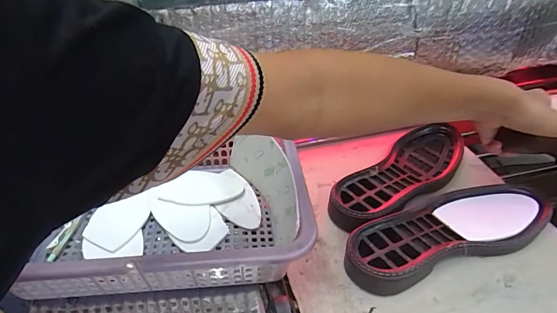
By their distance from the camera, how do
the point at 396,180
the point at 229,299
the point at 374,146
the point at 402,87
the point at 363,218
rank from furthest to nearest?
the point at 374,146 → the point at 396,180 → the point at 363,218 → the point at 229,299 → the point at 402,87

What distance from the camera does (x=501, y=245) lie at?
1.425ft

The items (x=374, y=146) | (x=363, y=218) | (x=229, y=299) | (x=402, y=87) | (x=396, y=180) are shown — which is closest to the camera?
(x=402, y=87)

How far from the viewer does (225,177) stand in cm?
49.2

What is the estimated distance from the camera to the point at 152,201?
1.455ft

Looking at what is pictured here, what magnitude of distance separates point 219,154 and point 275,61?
0.887ft

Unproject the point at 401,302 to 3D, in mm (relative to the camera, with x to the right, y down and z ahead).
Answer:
(130, 156, 390)

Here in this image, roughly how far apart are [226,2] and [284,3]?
0.070 metres

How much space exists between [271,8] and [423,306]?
0.375 meters

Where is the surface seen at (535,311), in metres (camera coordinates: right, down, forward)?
(0.260, 0.159, 0.382)

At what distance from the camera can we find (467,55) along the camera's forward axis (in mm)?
522

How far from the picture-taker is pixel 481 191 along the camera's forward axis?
49.9 centimetres

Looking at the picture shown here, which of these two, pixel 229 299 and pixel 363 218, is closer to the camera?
pixel 229 299

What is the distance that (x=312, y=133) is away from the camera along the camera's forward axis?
295mm

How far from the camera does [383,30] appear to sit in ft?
1.570

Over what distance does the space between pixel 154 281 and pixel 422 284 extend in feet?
0.942

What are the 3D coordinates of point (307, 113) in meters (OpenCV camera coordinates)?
(0.021, -0.032, 0.277)

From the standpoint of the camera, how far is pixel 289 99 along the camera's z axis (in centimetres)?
26.4

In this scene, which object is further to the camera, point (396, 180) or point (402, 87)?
point (396, 180)

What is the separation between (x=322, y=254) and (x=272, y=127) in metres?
0.225

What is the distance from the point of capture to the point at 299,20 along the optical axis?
454mm

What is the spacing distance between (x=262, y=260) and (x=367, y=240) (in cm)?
15.9

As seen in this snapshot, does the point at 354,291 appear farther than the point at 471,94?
Yes
